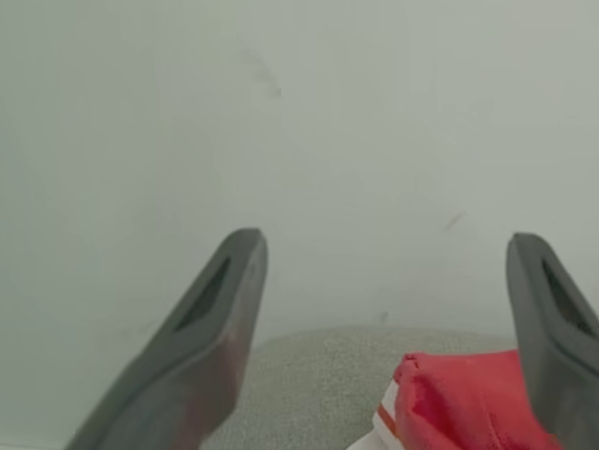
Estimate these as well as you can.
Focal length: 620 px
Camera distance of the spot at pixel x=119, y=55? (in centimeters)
40.0

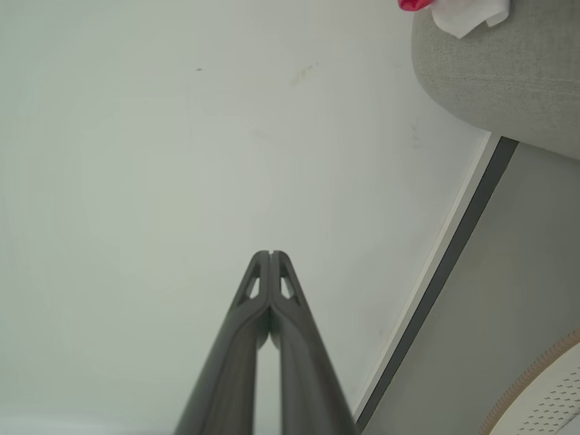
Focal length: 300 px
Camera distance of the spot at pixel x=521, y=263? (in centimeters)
53.3

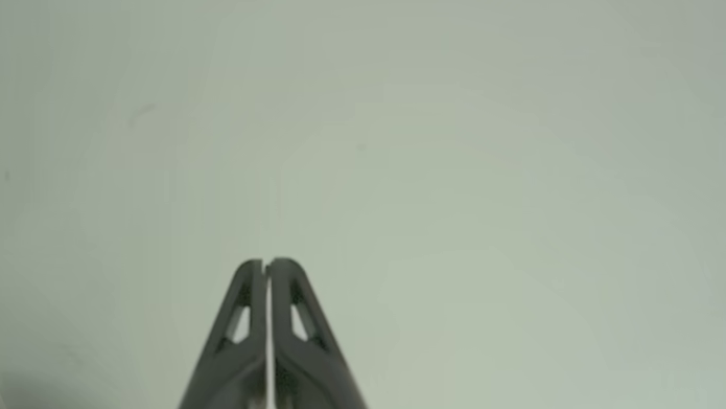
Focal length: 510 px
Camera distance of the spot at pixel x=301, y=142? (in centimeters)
56.5

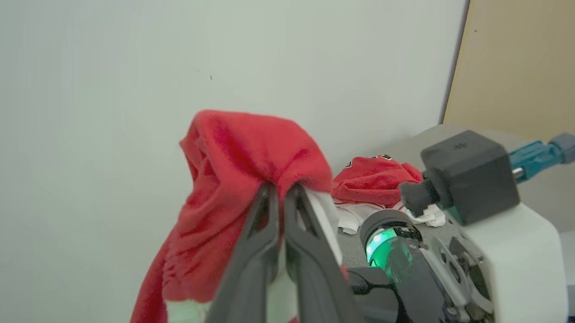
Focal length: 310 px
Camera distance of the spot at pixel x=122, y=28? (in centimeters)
46.6

